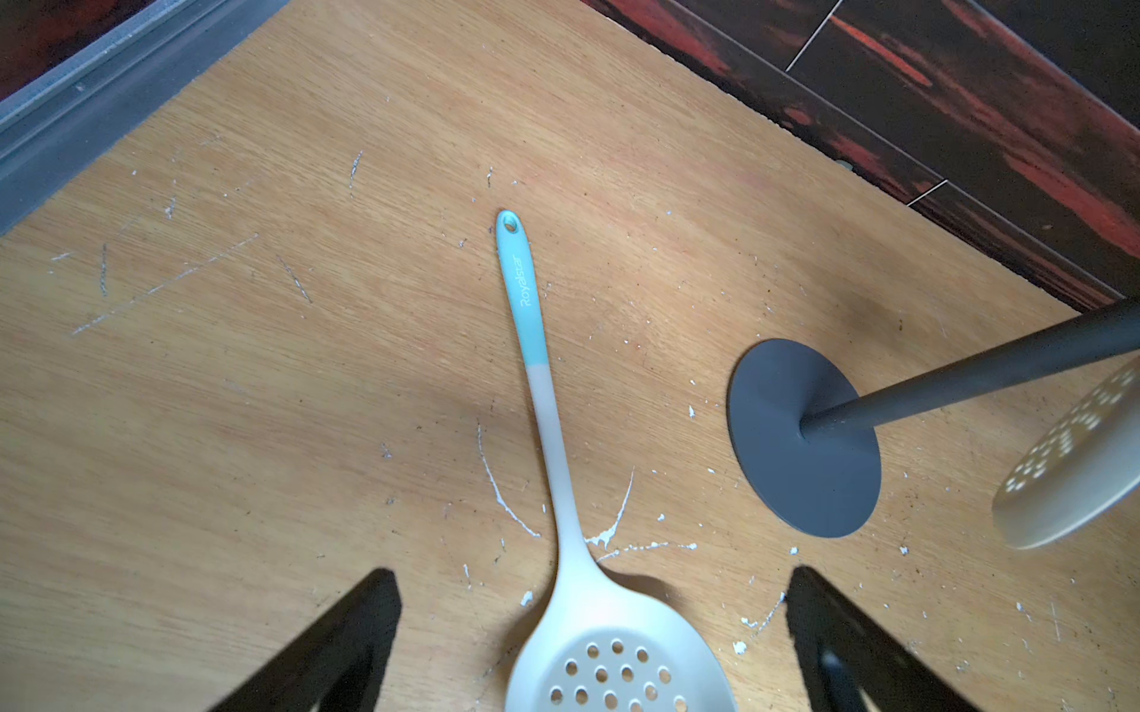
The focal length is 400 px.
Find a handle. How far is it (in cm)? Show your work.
Pixel: (516, 263)
Edge pixels: (512, 211), (578, 571)
Size in the image = √((578 - 512)² + (571 - 211)²) = 366 px
Real size ≈ 21.3 cm
Distance from the camera = focal length × real size / size in the image = 400 × 21.3 / 366 = 23.3 cm
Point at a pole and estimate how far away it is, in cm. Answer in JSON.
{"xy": [999, 374], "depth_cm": 19.2}
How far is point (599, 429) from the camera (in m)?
0.248
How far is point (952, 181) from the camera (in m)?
0.446
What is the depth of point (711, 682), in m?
0.190
